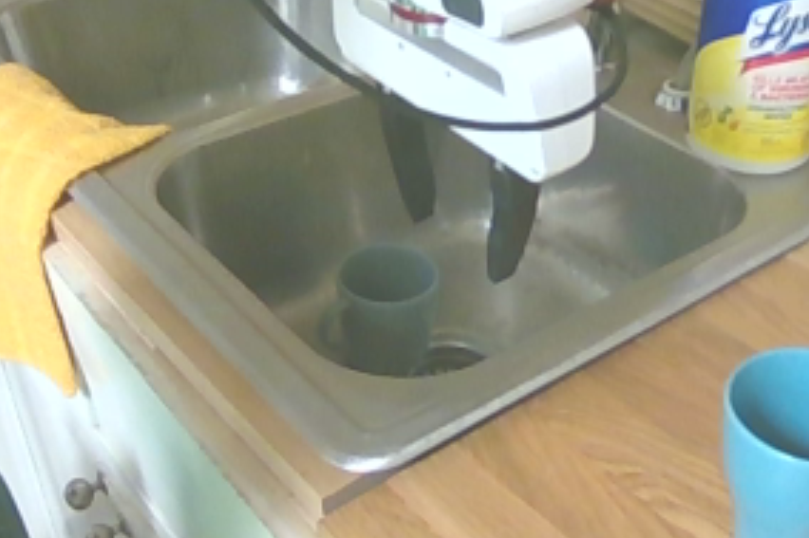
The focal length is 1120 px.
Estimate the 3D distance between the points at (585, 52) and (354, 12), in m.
0.17
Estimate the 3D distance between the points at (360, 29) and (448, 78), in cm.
8.9
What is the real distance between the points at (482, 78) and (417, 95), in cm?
7.0
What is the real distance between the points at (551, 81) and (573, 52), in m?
0.02
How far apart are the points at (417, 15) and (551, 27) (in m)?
0.08
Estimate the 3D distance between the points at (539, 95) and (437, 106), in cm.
9.6
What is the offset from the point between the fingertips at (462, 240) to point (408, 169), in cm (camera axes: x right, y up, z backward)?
-3.4, 4.4, 0.1
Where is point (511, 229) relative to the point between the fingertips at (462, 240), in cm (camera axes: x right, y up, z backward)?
2.8, 0.4, 6.0
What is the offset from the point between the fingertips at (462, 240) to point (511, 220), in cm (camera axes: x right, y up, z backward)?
2.8, 0.9, 6.6
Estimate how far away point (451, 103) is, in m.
0.60
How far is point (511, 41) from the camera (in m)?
0.53
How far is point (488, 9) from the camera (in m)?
0.52
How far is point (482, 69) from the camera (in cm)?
57.0
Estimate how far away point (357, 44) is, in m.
0.66
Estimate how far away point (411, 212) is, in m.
0.71
